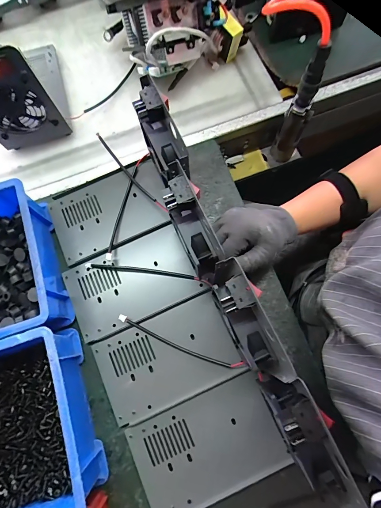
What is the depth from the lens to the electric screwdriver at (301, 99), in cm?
44.7
